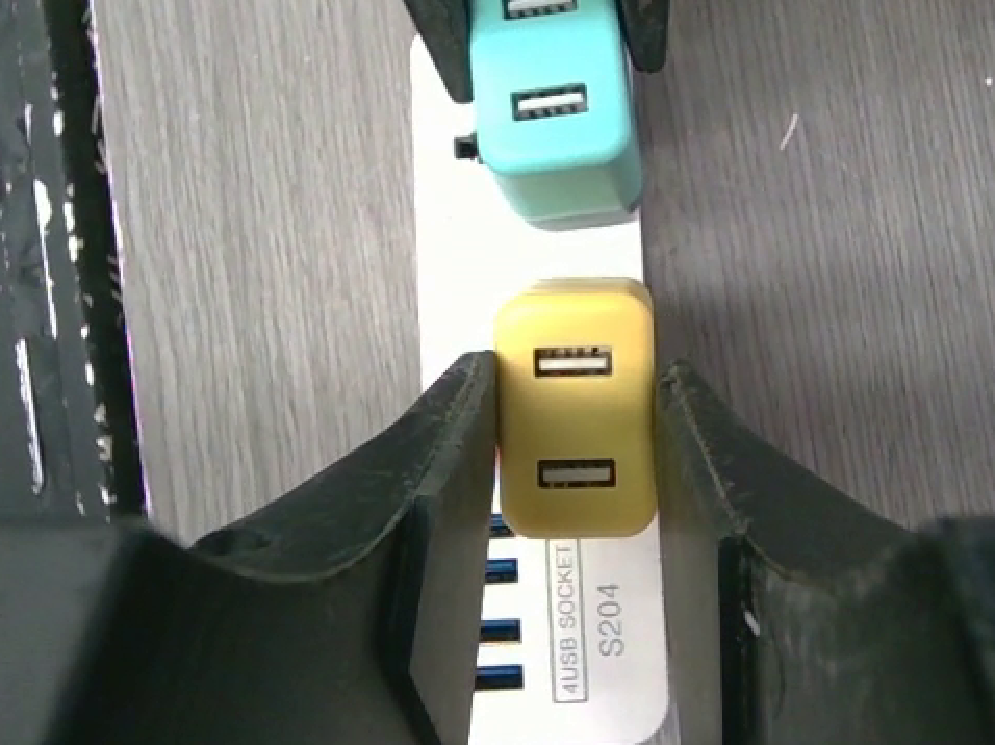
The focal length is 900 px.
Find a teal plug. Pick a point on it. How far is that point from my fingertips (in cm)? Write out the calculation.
Where the fingertips would meet: pixel (572, 378), depth ≈ 14.9 cm
Teal plug: pixel (554, 127), depth ≈ 14.8 cm
Forward = object depth - fingertip depth = 14.8 - 14.9 = -0.1 cm
Right of the fingertips ≈ -0.3 cm
Down from the fingertips ≈ -4.1 cm
Distance = sqrt(forward^2 + right^2 + down^2) = sqrt((-0.1)^2 + (-0.3)^2 + (-4.1)^2) = 4.1 cm
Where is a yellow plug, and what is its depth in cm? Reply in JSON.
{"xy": [573, 336], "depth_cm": 14.1}
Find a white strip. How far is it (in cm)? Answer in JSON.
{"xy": [585, 600], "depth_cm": 18.7}
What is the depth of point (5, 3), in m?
0.24
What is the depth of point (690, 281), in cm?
22.4
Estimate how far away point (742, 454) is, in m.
0.10
